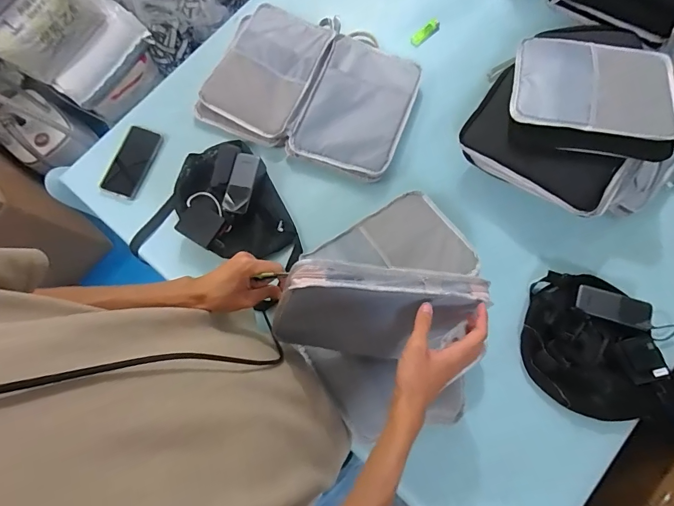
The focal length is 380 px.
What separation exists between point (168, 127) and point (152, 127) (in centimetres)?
3.4

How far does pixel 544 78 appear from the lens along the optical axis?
2.348 ft

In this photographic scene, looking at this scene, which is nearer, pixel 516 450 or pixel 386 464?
pixel 386 464

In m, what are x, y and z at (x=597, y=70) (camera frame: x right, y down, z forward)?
(0.501, -0.350, 0.722)

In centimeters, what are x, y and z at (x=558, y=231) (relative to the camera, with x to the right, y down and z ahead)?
(46.1, -4.5, 78.5)

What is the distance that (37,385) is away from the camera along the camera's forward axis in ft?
0.795

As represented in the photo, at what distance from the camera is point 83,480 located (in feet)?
0.748

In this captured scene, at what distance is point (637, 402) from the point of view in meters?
0.681

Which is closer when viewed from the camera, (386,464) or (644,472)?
(386,464)

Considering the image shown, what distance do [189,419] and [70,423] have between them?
9.7 centimetres

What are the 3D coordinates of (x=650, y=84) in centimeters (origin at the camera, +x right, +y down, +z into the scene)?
(57.3, -30.8, 68.4)

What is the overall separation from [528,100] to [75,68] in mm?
1461

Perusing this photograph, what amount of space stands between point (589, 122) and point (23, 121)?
1.718 metres

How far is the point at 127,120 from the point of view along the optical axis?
865 mm

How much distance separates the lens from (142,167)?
84.5 centimetres

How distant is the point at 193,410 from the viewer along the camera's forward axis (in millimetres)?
336

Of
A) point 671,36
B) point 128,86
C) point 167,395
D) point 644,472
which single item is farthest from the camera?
point 128,86

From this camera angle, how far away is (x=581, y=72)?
0.720 meters

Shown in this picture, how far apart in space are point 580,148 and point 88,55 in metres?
1.551

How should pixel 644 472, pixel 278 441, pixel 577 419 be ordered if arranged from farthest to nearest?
1. pixel 644 472
2. pixel 577 419
3. pixel 278 441

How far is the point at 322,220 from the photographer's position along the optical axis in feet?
2.838

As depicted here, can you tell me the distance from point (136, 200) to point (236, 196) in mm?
233

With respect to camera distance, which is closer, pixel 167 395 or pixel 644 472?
pixel 167 395
